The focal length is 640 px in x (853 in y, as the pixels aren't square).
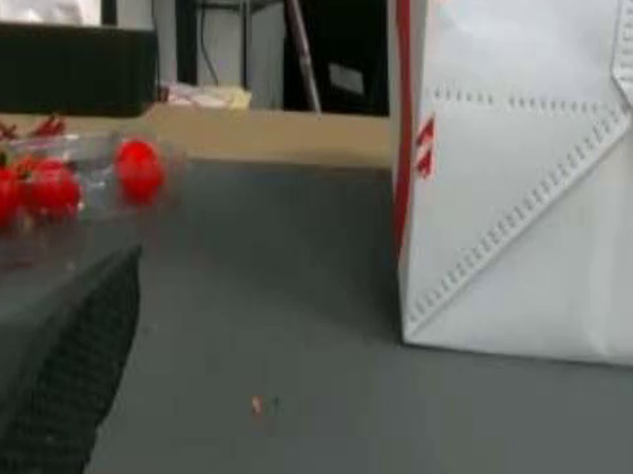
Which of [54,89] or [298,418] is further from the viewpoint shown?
[54,89]

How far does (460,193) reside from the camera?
0.958 ft

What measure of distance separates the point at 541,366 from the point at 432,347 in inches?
2.10

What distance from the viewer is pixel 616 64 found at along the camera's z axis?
0.27m

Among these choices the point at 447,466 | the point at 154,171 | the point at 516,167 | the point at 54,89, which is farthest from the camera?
the point at 54,89

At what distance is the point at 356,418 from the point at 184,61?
1.31 meters

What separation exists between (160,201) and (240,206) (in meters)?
0.06

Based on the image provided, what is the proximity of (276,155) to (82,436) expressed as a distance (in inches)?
21.29

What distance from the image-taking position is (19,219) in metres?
0.43

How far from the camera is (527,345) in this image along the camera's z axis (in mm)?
308

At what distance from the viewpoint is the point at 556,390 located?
284mm

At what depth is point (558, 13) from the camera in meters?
0.27

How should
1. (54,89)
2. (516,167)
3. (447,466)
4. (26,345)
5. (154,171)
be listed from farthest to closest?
1. (54,89)
2. (154,171)
3. (516,167)
4. (447,466)
5. (26,345)

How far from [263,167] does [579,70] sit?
0.36 metres

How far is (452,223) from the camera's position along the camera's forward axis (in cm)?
29.6

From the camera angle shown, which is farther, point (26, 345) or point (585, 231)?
point (585, 231)

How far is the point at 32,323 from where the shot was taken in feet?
0.31

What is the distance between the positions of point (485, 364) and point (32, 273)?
262 mm

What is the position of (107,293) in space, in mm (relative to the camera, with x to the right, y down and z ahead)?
(-35, 7, 109)

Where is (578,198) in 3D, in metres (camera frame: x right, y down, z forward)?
(0.122, -0.013, 0.287)

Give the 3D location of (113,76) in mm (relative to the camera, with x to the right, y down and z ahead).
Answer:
(-235, -140, 749)

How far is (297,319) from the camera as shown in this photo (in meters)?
0.34

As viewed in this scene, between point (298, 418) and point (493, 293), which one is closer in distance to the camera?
point (298, 418)
